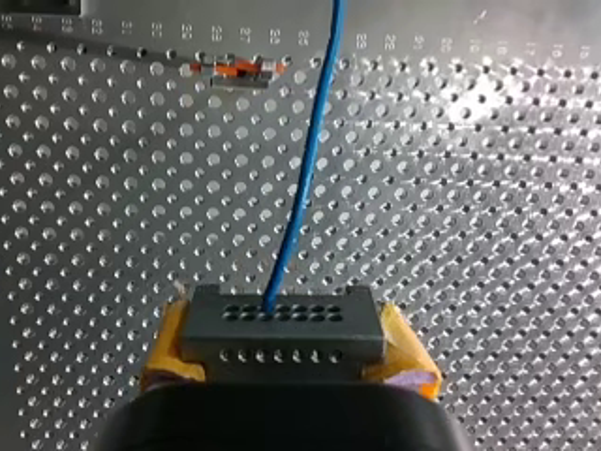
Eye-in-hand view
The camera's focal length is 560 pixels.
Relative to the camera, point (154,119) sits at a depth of 16 in.
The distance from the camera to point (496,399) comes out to 19 in.
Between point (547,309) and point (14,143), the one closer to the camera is point (14,143).
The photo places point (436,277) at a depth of 18 in.
